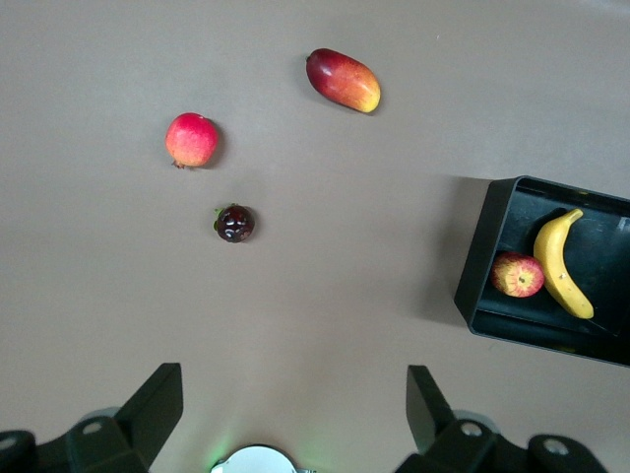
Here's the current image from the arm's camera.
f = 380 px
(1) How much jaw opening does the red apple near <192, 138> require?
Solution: ~7.5 cm
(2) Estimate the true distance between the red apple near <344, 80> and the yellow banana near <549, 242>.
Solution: ~41.2 cm
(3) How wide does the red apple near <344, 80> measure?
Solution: ~6.3 cm
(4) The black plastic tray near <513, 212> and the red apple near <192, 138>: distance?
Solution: ~52.6 cm
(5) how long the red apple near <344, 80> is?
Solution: ~12.0 cm
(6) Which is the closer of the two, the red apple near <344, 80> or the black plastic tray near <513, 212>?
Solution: The red apple
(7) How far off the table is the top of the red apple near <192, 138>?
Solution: ~7.3 cm
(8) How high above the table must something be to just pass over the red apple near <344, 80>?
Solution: ~5.8 cm
